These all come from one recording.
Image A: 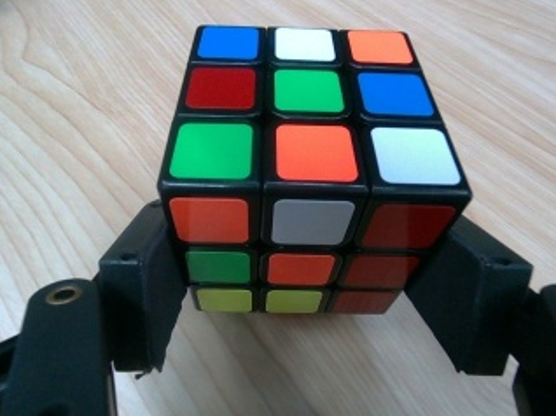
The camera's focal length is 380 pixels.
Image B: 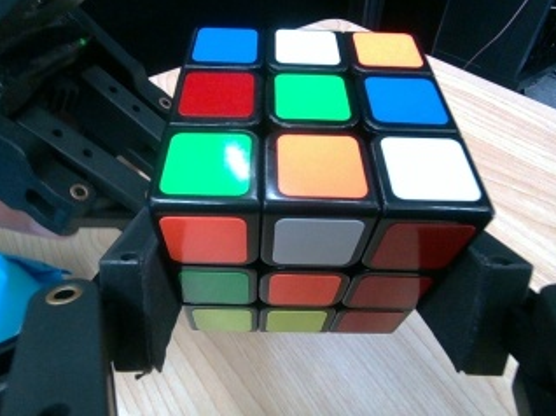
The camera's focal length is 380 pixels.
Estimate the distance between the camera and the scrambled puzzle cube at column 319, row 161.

It's 2.3 inches away.

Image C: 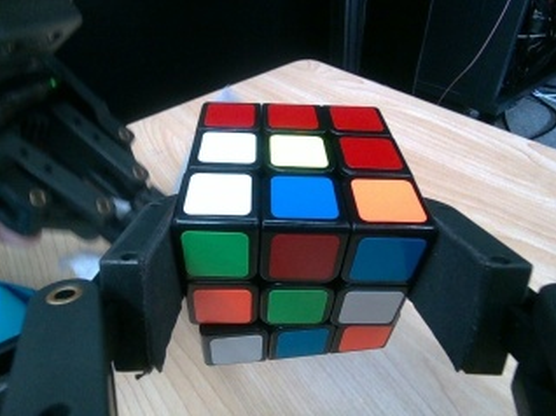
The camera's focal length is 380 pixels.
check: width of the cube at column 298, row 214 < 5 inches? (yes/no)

yes

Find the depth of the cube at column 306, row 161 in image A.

I'd estimate 2.5 inches.

